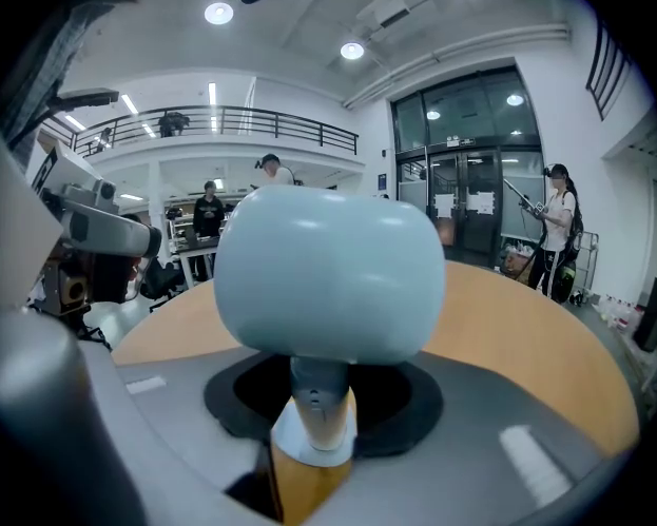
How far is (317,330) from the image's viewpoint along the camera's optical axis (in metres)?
0.049

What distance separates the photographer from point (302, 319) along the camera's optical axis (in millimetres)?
48

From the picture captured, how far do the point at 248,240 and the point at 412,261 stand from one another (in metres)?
0.052

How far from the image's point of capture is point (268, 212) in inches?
1.87

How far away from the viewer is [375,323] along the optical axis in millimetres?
47

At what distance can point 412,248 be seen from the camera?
0.047 metres

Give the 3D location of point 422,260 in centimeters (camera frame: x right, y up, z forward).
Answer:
(3.0, 0.1, 4.7)

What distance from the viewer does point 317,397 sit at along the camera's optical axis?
6.5 centimetres

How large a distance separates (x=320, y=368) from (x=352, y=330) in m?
0.033

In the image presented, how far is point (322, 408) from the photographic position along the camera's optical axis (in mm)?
67

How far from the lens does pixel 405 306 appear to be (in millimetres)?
46

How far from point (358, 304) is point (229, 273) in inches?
1.67

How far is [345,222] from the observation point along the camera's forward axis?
0.047m

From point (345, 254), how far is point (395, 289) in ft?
0.061

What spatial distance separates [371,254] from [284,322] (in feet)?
0.115

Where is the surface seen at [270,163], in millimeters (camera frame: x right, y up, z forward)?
(-546, 931, 1303)

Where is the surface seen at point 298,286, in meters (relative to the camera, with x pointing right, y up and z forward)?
(-0.009, -0.007, 0.046)
